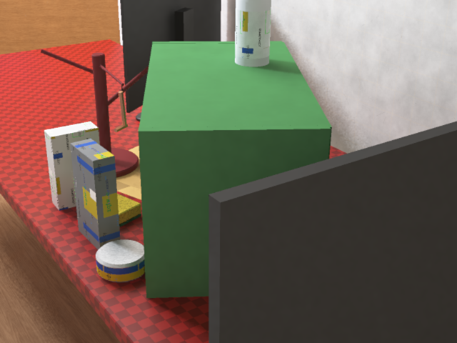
### Depth estimate for the box located at (96, 192), please.
3.7 feet

### distance pixel (36, 279) and the can located at (121, 261)
3.9 feet

### Can you tell how far the hex key located at (122, 113) is from the camera?
4.2 feet

### Can you tell me which is farther away, pixel (130, 202) or pixel (316, 130)?
pixel (130, 202)

### Please give distance of the hex key located at (122, 113) from pixel (72, 229).
0.8 feet

### For the can located at (121, 261) and pixel (122, 71), which is farther from the camera?
pixel (122, 71)

